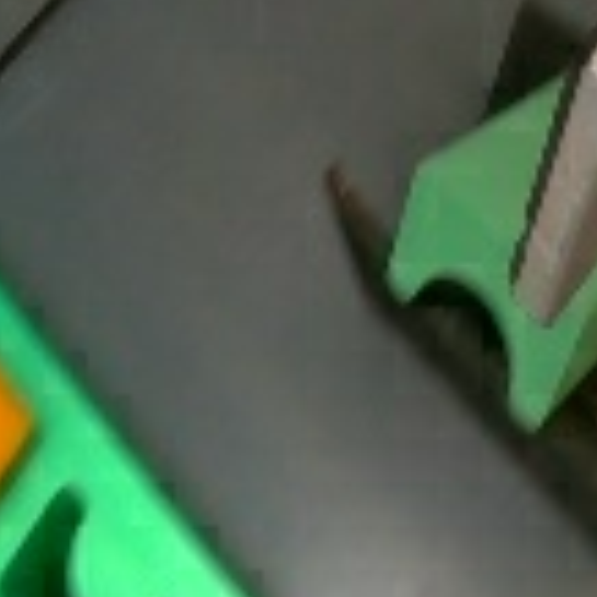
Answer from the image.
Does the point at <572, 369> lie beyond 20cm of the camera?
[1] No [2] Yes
[2]
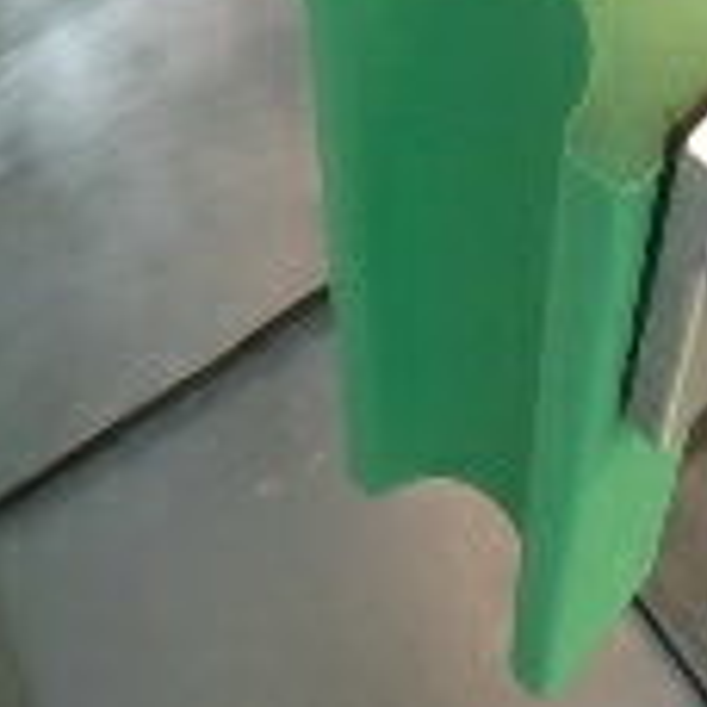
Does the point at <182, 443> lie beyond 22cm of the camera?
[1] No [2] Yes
[2]
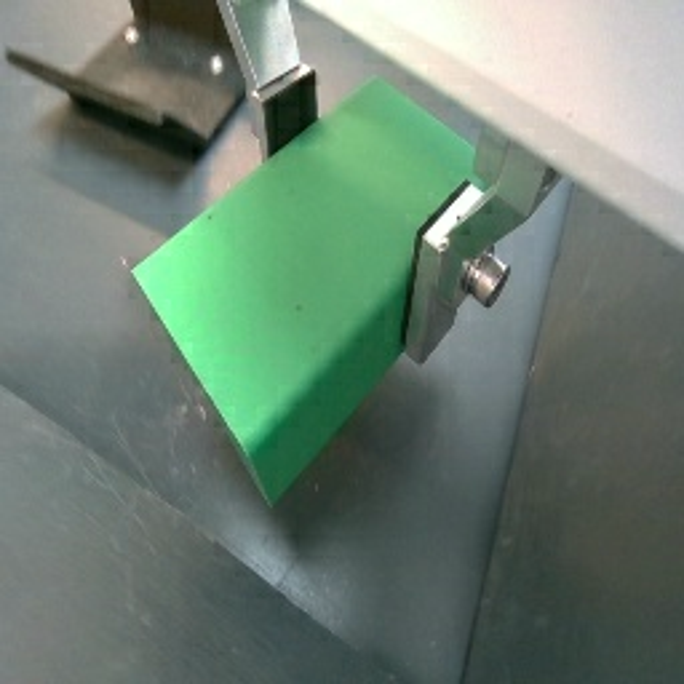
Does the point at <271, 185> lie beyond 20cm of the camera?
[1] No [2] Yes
[1]
